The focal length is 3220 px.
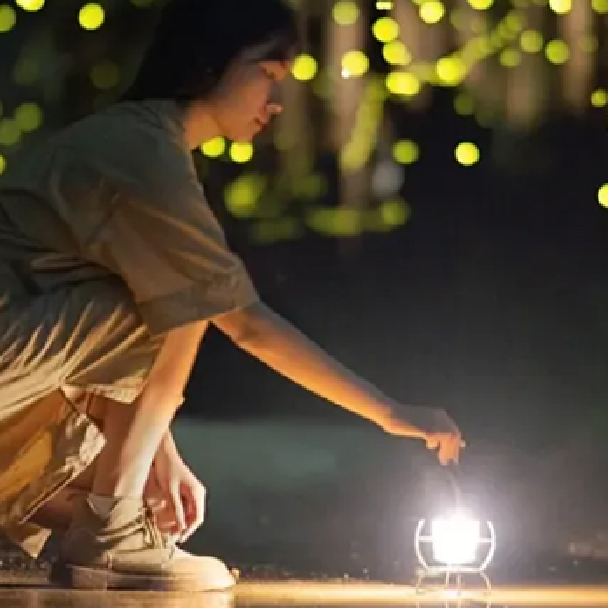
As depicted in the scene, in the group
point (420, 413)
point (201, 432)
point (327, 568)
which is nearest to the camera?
point (420, 413)

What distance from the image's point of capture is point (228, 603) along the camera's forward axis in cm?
758

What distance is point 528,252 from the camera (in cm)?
1382

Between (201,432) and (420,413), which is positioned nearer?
(420,413)

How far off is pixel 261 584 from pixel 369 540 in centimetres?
124

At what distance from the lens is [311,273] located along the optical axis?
14.4 m

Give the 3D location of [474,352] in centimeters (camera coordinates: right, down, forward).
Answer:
(74, 21, 1404)

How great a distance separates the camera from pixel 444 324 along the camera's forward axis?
14.2m

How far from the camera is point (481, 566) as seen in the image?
7920 mm

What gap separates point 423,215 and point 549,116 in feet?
7.67

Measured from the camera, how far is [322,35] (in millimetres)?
10122

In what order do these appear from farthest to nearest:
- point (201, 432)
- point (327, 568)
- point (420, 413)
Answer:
point (201, 432), point (327, 568), point (420, 413)

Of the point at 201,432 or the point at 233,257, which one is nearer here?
the point at 233,257

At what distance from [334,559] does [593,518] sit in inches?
53.2

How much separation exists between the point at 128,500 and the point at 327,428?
549 centimetres

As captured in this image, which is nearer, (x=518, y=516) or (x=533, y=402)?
(x=518, y=516)

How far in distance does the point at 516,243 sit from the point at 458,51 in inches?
152

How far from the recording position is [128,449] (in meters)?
7.78

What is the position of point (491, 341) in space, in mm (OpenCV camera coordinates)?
(817, 163, 13989)

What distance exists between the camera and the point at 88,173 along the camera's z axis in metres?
7.67

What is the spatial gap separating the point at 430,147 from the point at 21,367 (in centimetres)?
629

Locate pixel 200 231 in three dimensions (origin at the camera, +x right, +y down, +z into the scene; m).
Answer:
(-0.24, -0.17, 7.57)

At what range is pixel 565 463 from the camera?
37.5 feet
